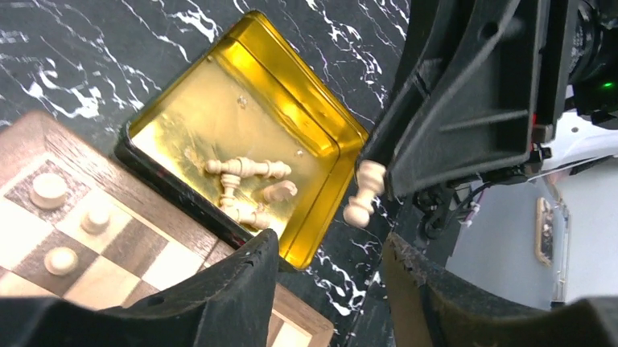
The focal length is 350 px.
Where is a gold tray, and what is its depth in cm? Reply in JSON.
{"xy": [249, 108], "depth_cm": 33.5}
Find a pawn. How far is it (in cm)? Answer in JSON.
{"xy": [359, 209], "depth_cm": 15.2}
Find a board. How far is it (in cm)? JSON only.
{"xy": [152, 248], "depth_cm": 24.0}
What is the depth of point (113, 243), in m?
0.225
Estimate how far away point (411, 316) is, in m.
0.089
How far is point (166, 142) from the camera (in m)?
0.278
